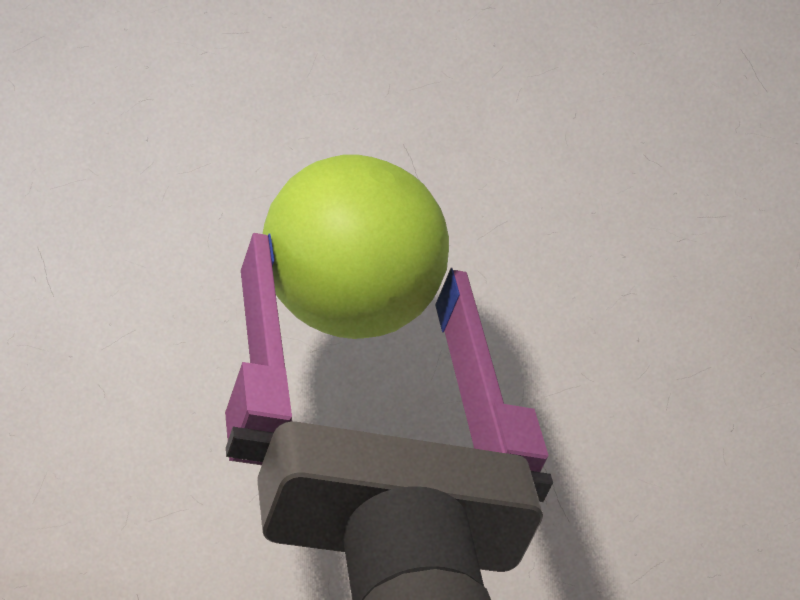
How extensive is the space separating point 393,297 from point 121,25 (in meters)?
0.324

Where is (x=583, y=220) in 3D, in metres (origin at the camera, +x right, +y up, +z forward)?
(0.095, 0.041, 0.864)

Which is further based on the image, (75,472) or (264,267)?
(75,472)

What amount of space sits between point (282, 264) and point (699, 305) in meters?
0.250

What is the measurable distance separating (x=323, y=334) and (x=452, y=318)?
0.449 feet

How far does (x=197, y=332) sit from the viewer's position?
32.60 inches

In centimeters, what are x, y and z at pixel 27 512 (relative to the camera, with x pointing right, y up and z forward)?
(-17.4, -9.9, 77.8)

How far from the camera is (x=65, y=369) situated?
0.817m

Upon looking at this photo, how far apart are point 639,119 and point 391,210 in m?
0.260

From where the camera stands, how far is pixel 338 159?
0.704 m

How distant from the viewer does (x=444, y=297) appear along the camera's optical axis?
718mm

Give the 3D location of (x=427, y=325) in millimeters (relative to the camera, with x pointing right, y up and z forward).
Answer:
(14, -13, 831)

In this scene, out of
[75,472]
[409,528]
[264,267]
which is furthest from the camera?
[75,472]

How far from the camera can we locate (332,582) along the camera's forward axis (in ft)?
2.498

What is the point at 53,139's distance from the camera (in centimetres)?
88.8

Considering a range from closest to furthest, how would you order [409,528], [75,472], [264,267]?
[409,528] < [264,267] < [75,472]

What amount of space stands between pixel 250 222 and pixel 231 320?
0.194ft

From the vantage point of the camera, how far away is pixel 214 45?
3.024 ft

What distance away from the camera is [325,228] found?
0.678 meters

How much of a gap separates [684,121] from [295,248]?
0.985 ft

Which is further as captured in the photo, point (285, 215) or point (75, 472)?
point (75, 472)

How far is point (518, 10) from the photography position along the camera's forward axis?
937 mm

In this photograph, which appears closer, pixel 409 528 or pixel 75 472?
pixel 409 528
